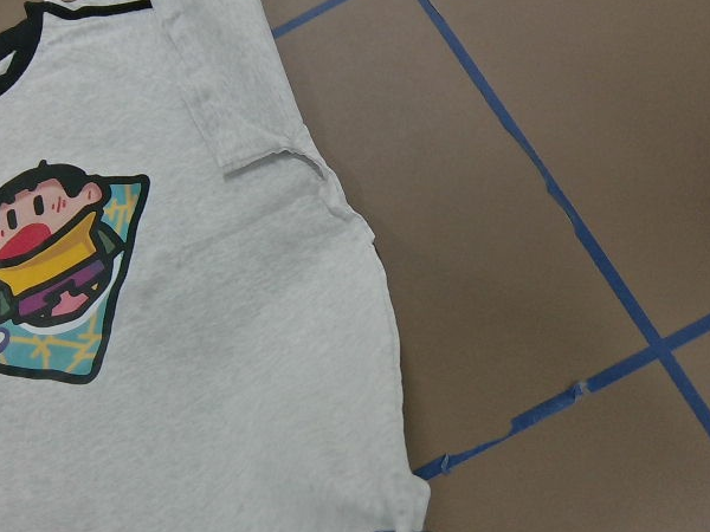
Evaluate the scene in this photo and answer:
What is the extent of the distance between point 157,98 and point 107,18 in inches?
4.09

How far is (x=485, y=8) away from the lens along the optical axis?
47.4 cm

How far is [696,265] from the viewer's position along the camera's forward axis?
38.0 centimetres

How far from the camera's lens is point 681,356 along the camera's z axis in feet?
1.201

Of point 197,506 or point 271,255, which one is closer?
point 197,506

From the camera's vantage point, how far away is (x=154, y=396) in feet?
1.275

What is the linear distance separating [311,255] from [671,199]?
269 mm

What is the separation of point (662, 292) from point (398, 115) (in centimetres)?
24.7

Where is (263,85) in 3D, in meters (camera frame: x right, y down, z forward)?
(-0.075, -0.148, 0.450)

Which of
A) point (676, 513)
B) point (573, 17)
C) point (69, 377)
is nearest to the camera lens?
point (676, 513)

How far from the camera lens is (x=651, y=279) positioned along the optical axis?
0.383 m

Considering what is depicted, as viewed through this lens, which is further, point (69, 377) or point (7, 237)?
point (7, 237)

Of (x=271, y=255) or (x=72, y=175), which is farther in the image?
(x=72, y=175)

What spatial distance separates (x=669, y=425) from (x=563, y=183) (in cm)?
18.4

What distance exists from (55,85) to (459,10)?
36.0 cm

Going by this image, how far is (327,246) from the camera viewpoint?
1.342 ft

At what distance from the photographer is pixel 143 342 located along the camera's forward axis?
40.2 centimetres

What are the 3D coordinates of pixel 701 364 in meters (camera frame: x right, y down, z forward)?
(0.230, 0.066, 0.362)

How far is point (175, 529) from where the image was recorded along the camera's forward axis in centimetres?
35.8

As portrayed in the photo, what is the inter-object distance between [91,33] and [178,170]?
168mm

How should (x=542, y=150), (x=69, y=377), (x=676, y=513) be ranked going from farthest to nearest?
(x=542, y=150) > (x=69, y=377) > (x=676, y=513)

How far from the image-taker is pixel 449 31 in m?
0.482

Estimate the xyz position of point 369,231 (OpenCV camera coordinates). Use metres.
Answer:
(0.011, -0.026, 0.411)
